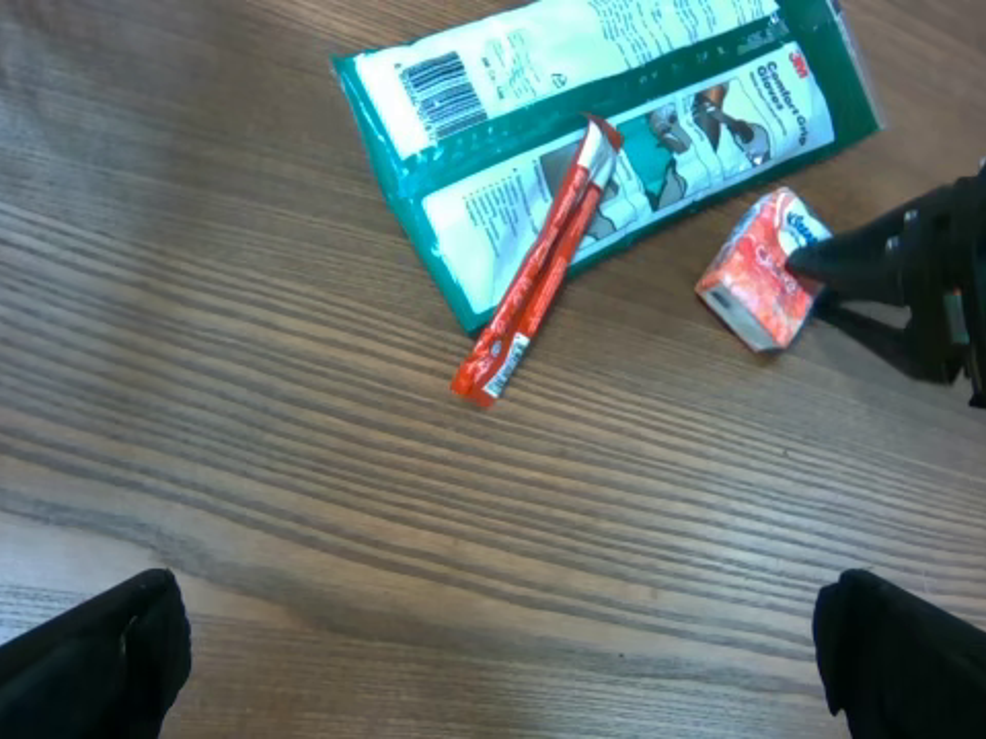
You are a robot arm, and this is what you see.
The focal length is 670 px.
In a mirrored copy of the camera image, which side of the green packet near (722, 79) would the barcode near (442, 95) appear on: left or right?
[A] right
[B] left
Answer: A
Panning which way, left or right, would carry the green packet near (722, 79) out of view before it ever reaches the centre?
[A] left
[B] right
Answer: A
